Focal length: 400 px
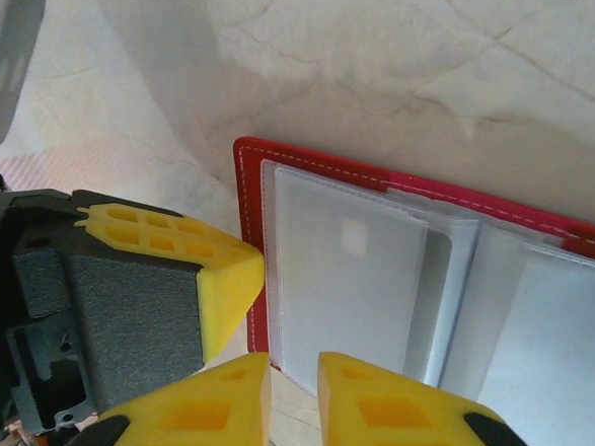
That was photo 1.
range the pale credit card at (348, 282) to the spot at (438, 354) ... 33 mm
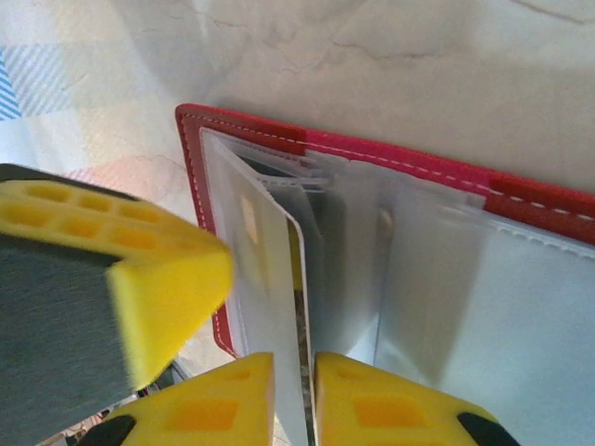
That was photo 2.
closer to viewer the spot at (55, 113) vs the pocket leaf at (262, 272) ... the pocket leaf at (262, 272)
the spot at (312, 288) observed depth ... 99 mm
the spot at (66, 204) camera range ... 102 mm
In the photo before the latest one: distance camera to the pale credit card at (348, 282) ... 128 mm
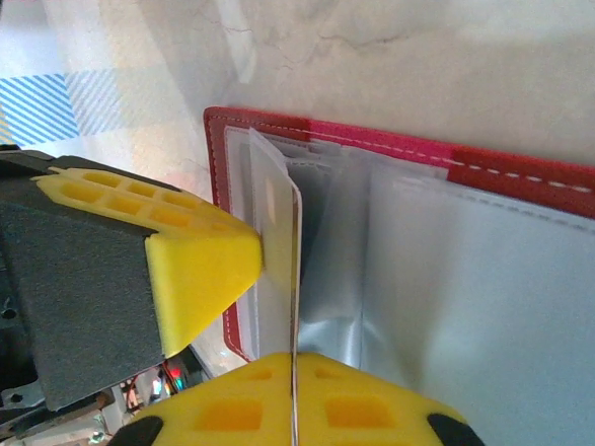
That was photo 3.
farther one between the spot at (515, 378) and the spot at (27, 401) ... the spot at (27, 401)
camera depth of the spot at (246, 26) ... 113 mm
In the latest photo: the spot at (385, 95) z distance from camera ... 79 mm
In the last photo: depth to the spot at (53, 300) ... 92 mm
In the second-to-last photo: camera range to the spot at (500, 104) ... 62 mm
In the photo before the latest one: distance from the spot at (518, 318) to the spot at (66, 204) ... 105 mm
